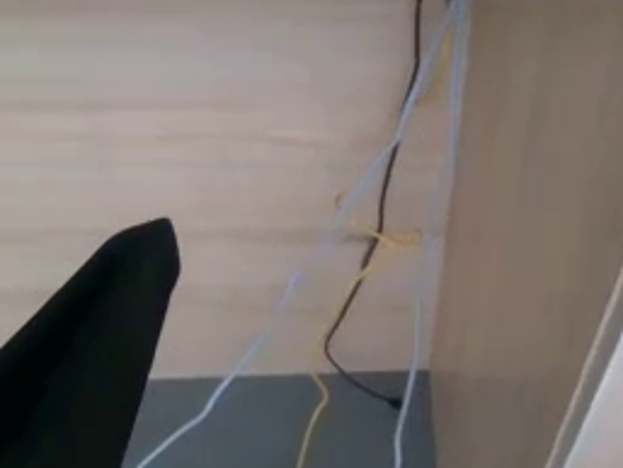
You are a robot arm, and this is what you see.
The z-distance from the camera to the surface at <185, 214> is 39.7 inches.
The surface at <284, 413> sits 46.3 inches from the camera.
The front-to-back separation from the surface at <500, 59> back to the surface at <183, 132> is 10.4 inches.
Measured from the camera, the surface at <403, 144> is 35.5 inches away.
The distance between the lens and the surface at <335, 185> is 37.6 inches.
